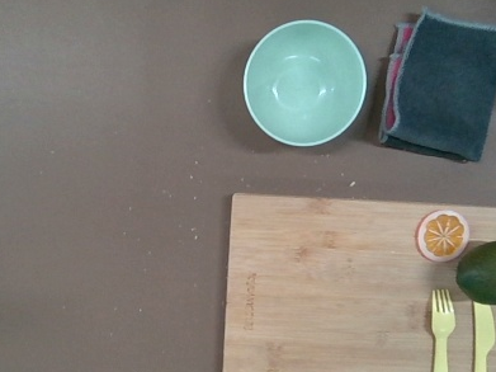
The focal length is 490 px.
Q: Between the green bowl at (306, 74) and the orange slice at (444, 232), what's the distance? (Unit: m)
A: 0.228 meters
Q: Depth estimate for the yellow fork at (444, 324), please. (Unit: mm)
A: 543 millimeters
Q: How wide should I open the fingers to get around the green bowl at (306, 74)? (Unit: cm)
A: 11.8 centimeters
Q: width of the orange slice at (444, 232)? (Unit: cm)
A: 5.7 centimeters
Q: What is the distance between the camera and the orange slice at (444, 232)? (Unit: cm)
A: 53.2 centimeters
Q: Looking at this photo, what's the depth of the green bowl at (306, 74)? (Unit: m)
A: 0.508 meters
